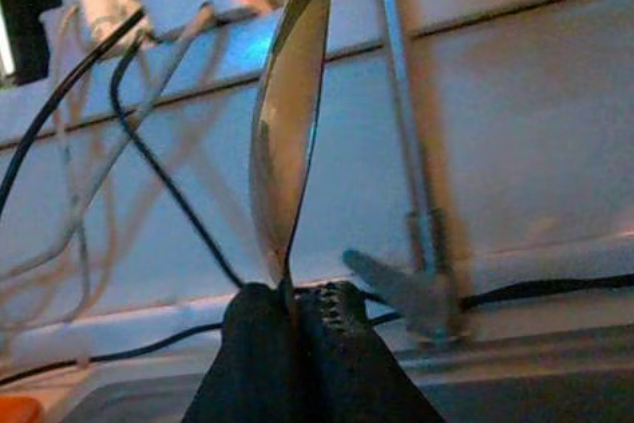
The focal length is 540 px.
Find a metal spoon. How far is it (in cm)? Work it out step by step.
Pixel: (290, 125)
Edge pixels: (256, 108), (315, 118)
Span in pixels = √((315 − 256)² + (118 − 108)²) = 60 px
True span ≈ 1.2 cm
Depth = focal length × true span / span in pixels = 540 × 1.2 / 60 = 10.8 cm
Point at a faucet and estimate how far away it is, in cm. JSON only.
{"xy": [417, 151], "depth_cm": 32.5}
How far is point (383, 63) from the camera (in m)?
0.354
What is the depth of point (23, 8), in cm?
46.4
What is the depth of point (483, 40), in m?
0.337
